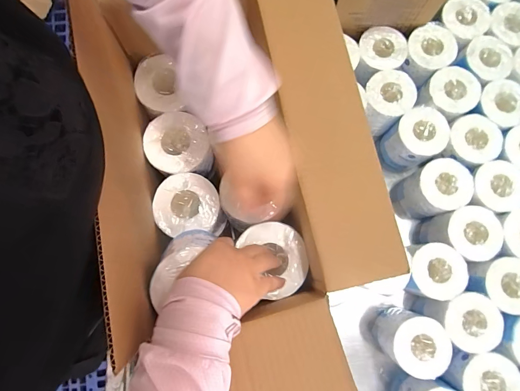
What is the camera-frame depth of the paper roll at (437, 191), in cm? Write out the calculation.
Edges: (391, 202), (472, 175)
True size across the line of sight: about 17.1 cm
Apparent size = sqrt((472 - 391)^2 + (202 - 175)^2) = 85 px
Focal length: about 310 px
Depth = focal length * true size / apparent size = 310 * 17.1 / 85 = 62.4 cm
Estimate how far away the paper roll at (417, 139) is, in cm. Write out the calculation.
Edges: (379, 157), (446, 119)
True size across the line of sight: about 16.2 cm
Apparent size = sqrt((446 - 379)^2 + (157 - 119)^2) = 77 px
Depth = focal length * true size / apparent size = 310 * 16.2 / 77 = 65.2 cm
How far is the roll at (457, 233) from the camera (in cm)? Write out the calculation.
Edges: (424, 220), (501, 249)
True size across the line of sight: about 16.2 cm
Apparent size = sqrt((501 - 424)^2 + (249 - 220)^2) = 82 px
Depth = focal length * true size / apparent size = 310 * 16.2 / 82 = 61.2 cm
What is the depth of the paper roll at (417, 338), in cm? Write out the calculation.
Edges: (380, 311), (445, 371)
True size across the line of sight: about 16.1 cm
Apparent size = sqrt((445 - 380)^2 + (371 - 311)^2) = 88 px
Depth = focal length * true size / apparent size = 310 * 16.1 / 88 = 56.7 cm
